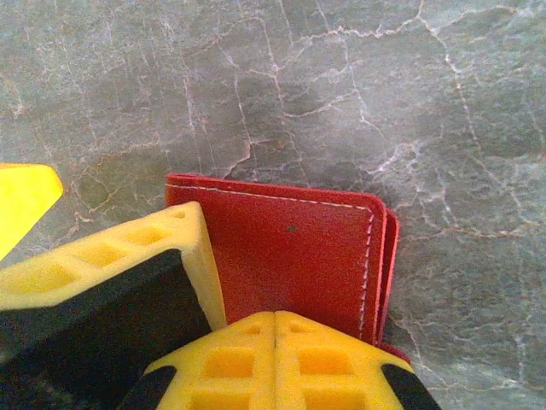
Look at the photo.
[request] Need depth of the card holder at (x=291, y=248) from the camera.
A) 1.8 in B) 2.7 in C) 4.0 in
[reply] C
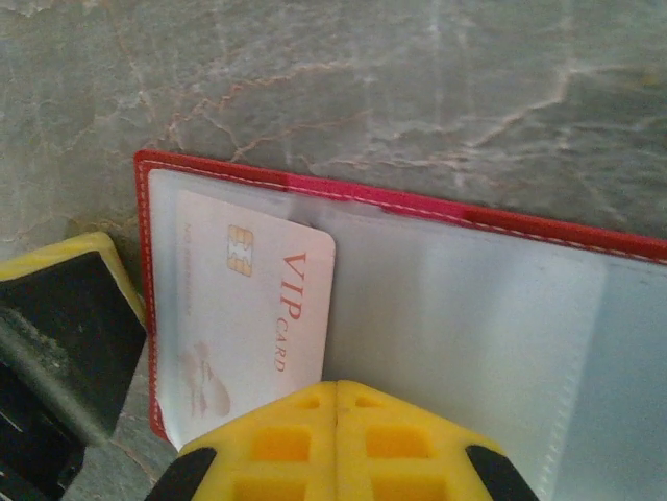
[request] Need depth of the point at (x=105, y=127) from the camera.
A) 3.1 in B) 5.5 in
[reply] B
